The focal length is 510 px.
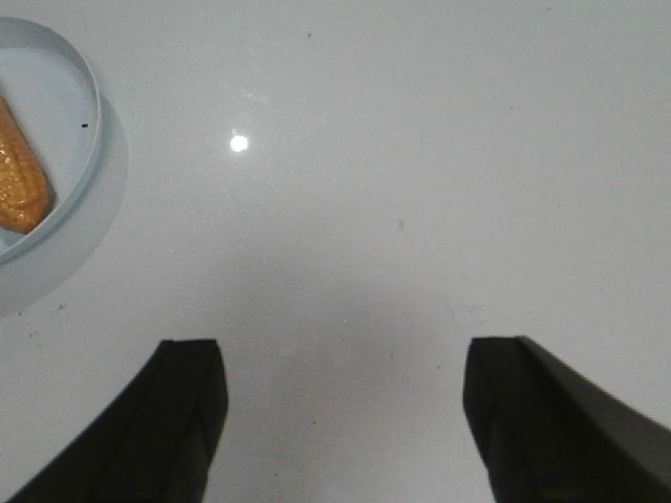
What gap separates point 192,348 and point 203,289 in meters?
0.20

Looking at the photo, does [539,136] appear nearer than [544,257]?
No

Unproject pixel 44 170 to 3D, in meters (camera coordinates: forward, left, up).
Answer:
(0.326, 0.180, 0.043)

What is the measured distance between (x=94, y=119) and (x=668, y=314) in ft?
1.18

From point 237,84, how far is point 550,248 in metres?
0.22

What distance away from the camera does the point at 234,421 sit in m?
0.27

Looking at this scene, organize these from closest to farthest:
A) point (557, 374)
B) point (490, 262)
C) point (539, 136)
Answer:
point (557, 374) → point (490, 262) → point (539, 136)

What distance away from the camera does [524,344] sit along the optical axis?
10.2 cm

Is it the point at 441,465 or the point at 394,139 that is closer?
the point at 441,465

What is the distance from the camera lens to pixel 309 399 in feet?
0.90

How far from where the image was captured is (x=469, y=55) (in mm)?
345

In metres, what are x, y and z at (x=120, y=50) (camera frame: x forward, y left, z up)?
(0.357, 0.145, 0.129)

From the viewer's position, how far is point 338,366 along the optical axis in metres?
0.28

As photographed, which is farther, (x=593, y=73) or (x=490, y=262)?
(x=593, y=73)

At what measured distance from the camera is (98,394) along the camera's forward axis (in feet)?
0.91

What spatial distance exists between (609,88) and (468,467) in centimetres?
24.7

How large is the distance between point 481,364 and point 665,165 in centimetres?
28.1

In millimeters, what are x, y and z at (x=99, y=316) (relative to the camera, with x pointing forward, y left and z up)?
(292, 131, -44)

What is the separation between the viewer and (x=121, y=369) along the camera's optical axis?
282 mm

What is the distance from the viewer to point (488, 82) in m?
0.34

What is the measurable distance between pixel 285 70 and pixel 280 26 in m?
0.04

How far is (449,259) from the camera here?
297mm

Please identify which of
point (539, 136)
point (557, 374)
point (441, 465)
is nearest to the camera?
point (557, 374)
